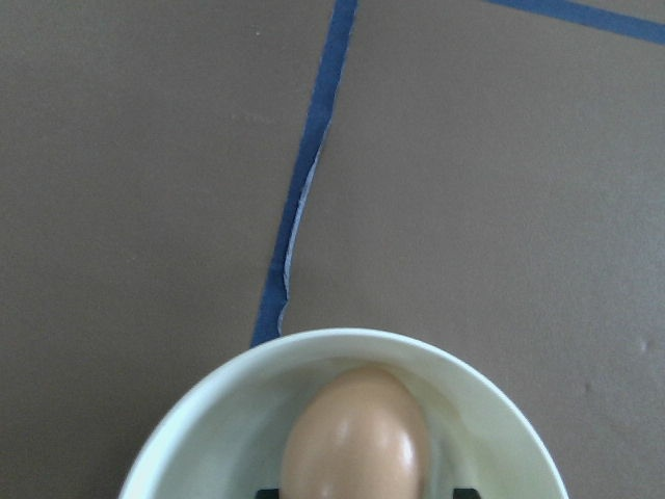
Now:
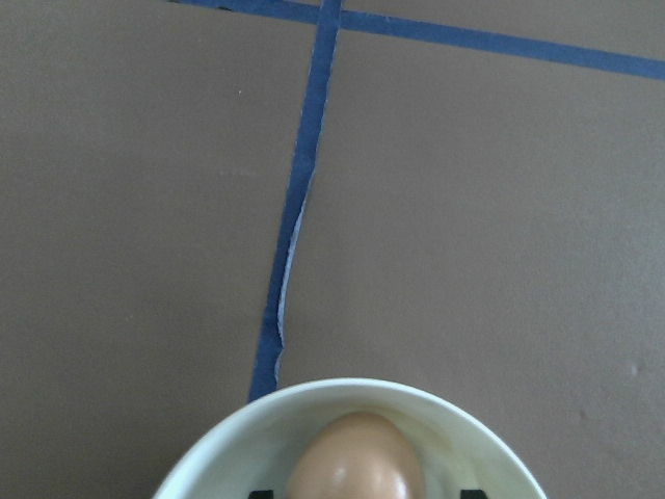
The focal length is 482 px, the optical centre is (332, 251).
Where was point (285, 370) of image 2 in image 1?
[288, 322]
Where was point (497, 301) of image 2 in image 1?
[509, 268]
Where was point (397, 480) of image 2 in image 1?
[400, 436]
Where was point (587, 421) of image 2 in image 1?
[592, 394]
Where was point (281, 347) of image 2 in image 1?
[285, 300]
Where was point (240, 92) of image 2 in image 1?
[258, 33]
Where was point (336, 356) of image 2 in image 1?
[341, 312]
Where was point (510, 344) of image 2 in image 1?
[520, 312]
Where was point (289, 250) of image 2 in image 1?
[299, 201]
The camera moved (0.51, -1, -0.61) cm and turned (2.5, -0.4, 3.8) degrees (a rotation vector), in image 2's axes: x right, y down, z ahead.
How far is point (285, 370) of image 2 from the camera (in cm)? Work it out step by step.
Match in image 1: (288, 322)
Lens distortion: small
Corrected for the turn = (288, 322) rotated by (-2.5, 0.4, -3.8) degrees = (297, 346)
Shift in y = 346 − 370 = -24 px
Pixels from centre = 346 − 251 = 95 px
Depth = (focal length × move down − pixels from centre × move ahead) ÷ shift = (482 × (-1) − 95 × (-0.61)) ÷ (-24) = (-482 − (-57.95)) ÷ (-24) = -424.05 ÷ (-24) = 17.7 cm
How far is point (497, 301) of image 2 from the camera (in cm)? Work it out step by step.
Match in image 1: (509, 268)
Lens distortion: small
Corrected for the turn = (509, 268) rotated by (-2.5, 0.4, -3.8) degrees = (515, 277)
Shift in y = 277 − 301 = -24 px
Pixels from centre = 277 − 251 = 26 px
Depth = (focal length × move down − pixels from centre × move ahead) ÷ shift = (482 × (-1) − 26 × (-0.61)) ÷ (-24) = (-482 − (-15.86)) ÷ (-24) = -466.14 ÷ (-24) = 19.4 cm
